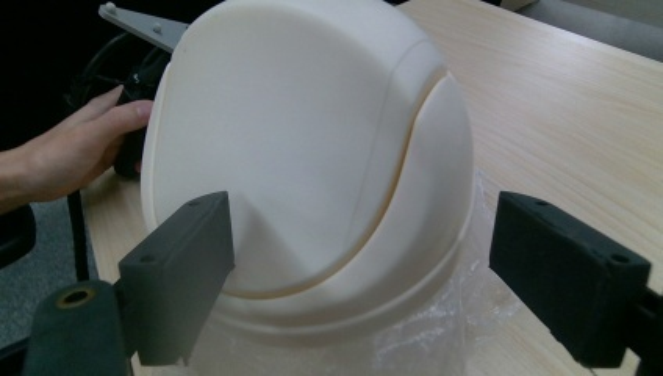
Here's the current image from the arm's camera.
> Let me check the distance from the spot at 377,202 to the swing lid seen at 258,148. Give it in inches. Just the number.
1.9
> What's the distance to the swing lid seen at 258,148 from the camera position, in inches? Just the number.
5.1
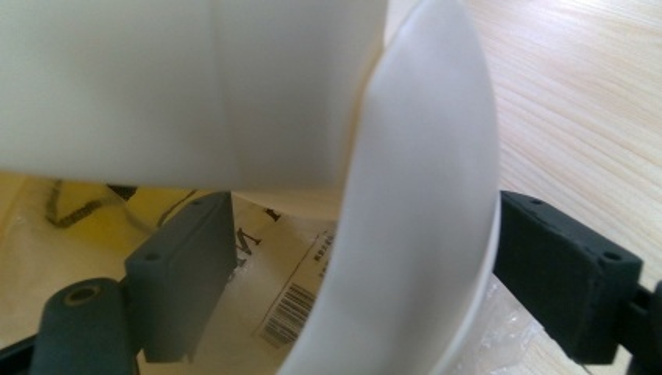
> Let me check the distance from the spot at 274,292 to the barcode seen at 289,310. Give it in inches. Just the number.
0.6
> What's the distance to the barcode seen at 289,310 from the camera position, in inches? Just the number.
7.7
